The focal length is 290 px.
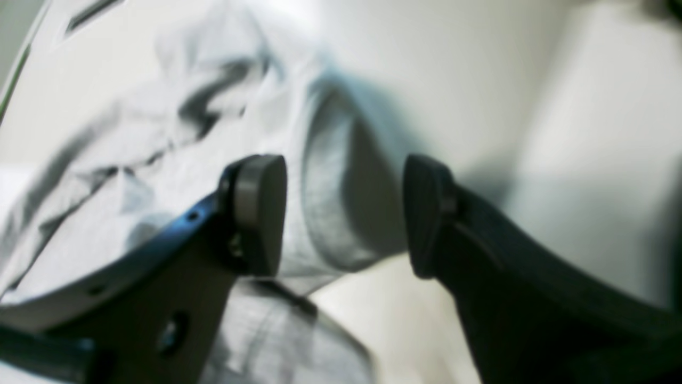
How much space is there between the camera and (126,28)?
392mm

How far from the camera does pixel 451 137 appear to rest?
7.37 inches

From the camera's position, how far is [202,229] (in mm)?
73

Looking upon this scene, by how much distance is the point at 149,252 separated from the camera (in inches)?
2.55

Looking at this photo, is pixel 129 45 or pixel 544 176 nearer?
pixel 544 176

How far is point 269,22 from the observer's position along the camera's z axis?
0.27 metres

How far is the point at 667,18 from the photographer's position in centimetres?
15.7

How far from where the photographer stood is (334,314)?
17.9 cm

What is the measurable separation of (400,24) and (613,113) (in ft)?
0.49

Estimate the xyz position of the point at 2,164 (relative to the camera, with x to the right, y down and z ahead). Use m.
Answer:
(-0.524, -0.043, 0.440)

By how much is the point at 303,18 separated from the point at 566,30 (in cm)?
20.3

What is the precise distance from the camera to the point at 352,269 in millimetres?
182

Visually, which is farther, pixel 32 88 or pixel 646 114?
pixel 32 88

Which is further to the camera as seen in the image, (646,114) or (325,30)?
(325,30)

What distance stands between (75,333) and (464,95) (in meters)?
0.21

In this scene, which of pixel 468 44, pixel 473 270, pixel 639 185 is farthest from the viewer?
pixel 468 44

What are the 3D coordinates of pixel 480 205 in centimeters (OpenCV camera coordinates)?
(3.8, 0.3, 8.1)

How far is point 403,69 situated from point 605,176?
139 millimetres

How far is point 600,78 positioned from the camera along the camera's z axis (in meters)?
0.17

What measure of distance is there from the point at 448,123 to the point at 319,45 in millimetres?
134

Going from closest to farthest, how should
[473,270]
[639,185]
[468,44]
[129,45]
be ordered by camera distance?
[473,270]
[639,185]
[468,44]
[129,45]

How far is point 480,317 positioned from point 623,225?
12.9 centimetres

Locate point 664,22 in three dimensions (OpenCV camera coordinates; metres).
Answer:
(0.181, -0.096, 0.159)
